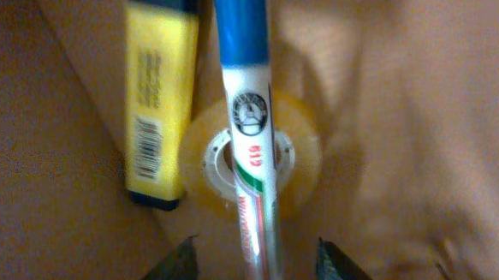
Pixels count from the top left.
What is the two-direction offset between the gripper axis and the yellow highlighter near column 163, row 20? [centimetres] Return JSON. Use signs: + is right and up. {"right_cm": -3.3, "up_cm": 7.3}
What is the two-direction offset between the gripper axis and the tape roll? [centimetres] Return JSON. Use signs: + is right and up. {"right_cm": -2.1, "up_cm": 2.7}
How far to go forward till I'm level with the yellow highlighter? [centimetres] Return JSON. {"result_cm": 3.4}
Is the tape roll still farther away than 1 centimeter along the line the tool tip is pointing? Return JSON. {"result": true}
